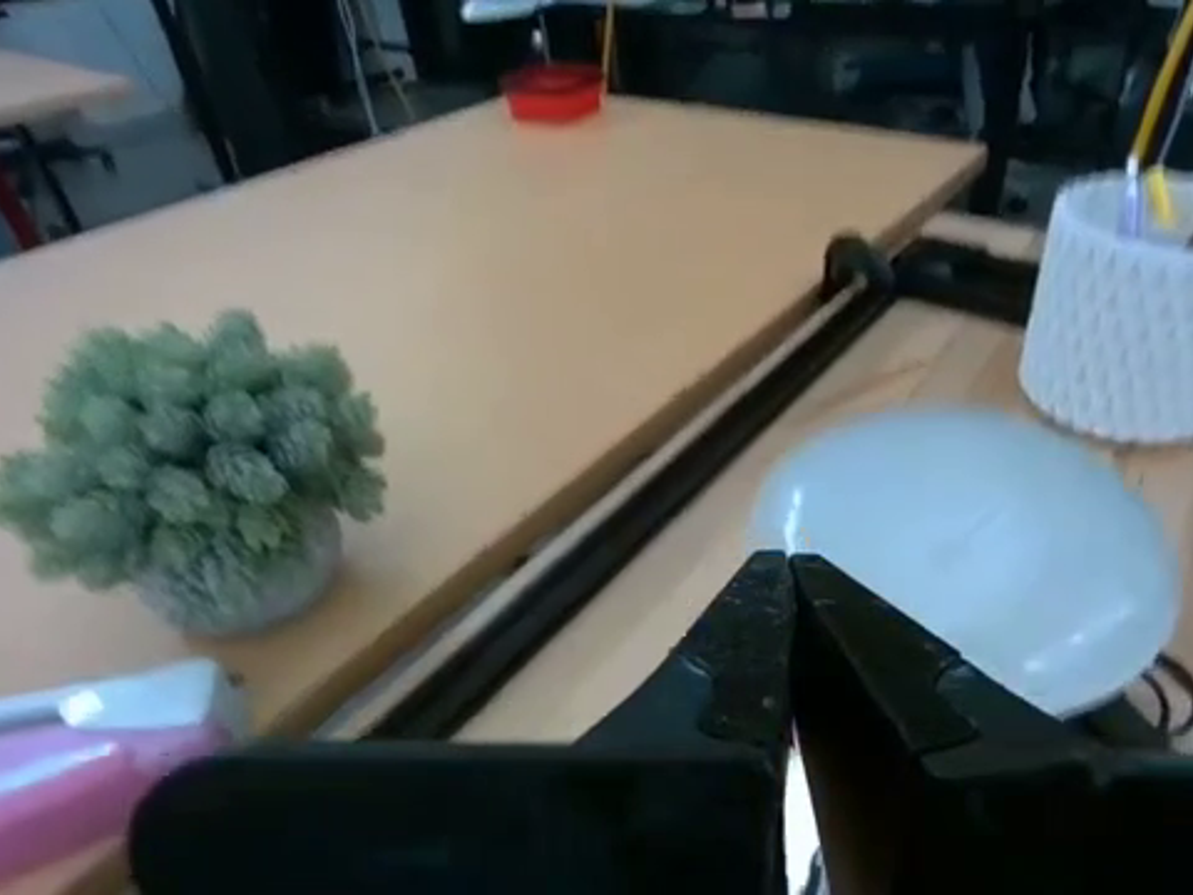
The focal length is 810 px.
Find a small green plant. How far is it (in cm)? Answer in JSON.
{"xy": [214, 438], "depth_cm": 31.8}
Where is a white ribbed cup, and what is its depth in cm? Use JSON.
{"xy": [1151, 307], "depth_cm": 41.1}
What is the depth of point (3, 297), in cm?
72.3
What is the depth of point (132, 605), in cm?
40.1
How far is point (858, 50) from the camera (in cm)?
214.8
